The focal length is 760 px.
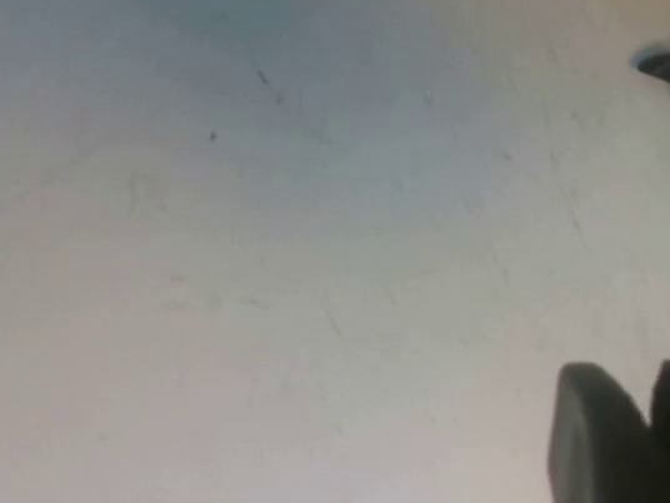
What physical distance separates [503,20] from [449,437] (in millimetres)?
136

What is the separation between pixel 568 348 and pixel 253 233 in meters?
0.109

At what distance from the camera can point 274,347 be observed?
24.9 centimetres

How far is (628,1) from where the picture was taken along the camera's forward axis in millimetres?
245

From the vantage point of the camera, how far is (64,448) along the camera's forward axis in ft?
0.826

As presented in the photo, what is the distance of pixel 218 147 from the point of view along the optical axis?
0.252 metres

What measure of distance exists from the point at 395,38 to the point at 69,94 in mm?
109

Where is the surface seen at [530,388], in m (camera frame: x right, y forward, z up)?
(0.064, 0.245, -0.045)

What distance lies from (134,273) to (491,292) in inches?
4.64

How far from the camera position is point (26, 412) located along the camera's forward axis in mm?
253

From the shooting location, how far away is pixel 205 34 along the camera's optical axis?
0.254 metres

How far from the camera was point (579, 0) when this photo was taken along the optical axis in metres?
0.245

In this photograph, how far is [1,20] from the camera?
258 millimetres

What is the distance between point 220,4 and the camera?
254 millimetres

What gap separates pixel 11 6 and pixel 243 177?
0.312 ft

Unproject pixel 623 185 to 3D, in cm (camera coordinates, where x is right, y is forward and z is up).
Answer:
(9.2, 24.4, 2.1)

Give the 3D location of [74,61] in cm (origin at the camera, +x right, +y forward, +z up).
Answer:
(-8.6, 25.6, 6.2)
